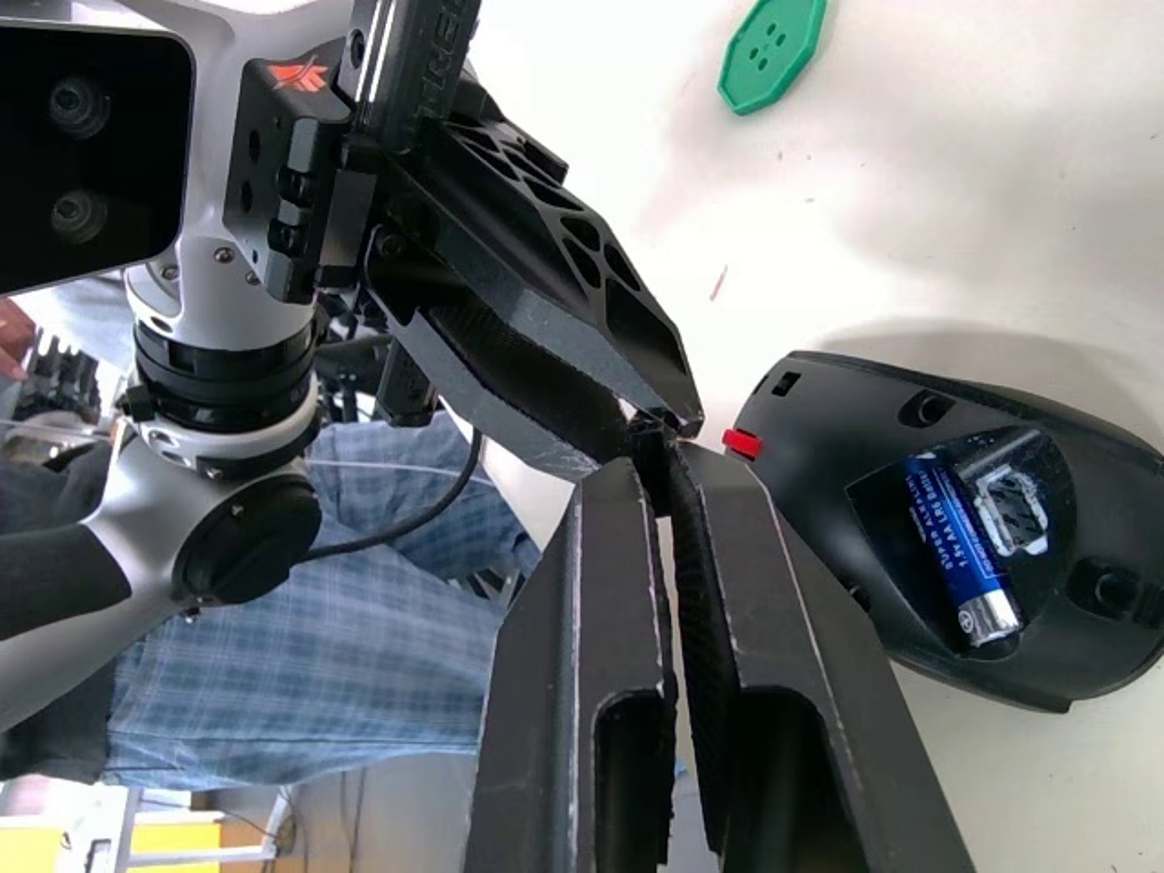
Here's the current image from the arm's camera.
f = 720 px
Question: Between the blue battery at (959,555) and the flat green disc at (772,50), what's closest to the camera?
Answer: the blue battery

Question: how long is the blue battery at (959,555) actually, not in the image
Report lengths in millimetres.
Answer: ~37 mm

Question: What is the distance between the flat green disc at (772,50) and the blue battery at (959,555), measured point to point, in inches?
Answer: ~7.7 in

